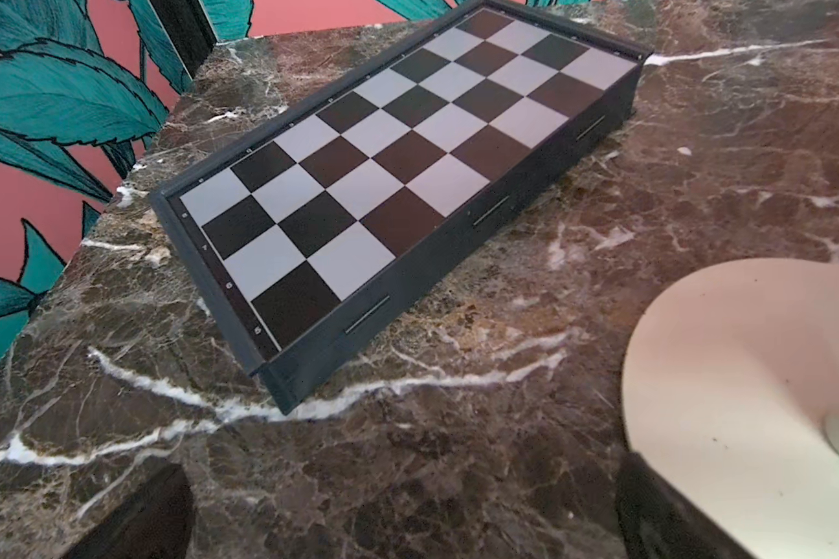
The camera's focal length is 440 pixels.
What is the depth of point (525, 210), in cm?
23.0
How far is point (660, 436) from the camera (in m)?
0.15
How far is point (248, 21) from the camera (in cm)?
42.8
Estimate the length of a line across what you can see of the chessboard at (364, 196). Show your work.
True span ≈ 24.5 cm
Edge pixels: (205, 292), (621, 43)
Apparent span = √((621 − 205)² + (292 − 43)²) = 485 px
